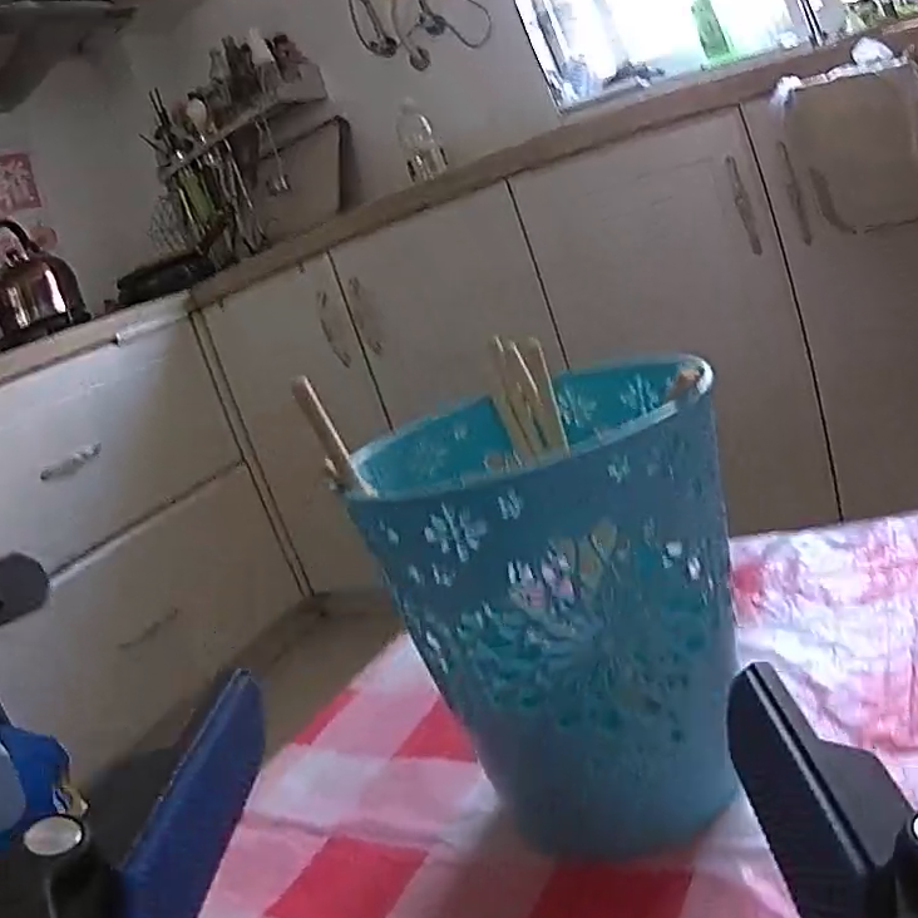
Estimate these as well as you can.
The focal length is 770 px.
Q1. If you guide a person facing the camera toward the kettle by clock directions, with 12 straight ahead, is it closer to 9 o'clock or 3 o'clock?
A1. 3 o'clock.

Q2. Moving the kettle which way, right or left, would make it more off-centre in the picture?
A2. Left.

